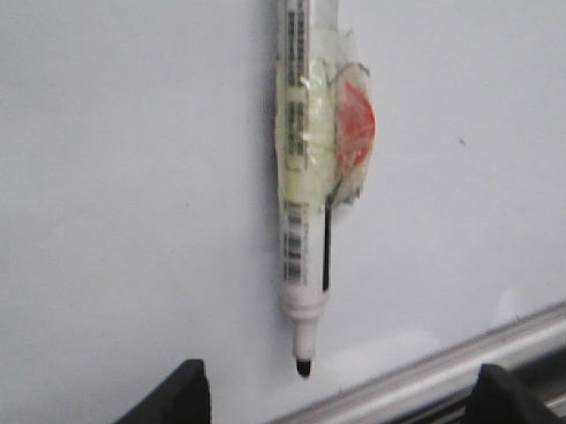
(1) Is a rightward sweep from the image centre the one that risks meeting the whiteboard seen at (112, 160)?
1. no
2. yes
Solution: 1.
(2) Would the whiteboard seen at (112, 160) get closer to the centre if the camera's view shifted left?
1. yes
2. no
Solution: 1.
